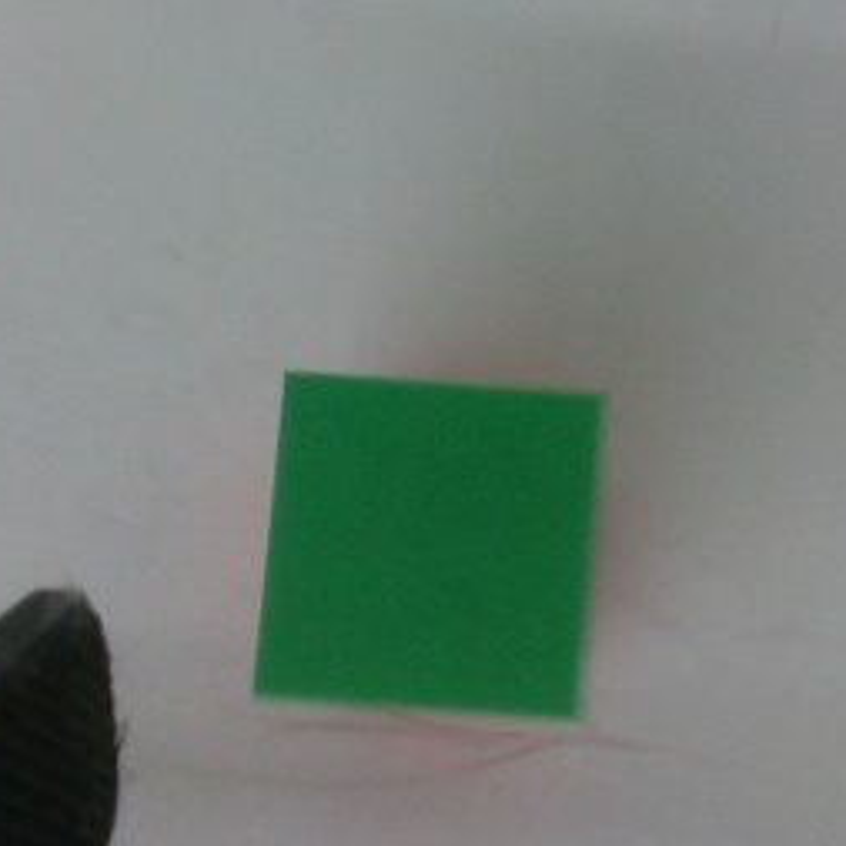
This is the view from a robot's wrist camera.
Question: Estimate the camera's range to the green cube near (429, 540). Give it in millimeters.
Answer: 238mm.

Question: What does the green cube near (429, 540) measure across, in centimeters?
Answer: 5.2cm.

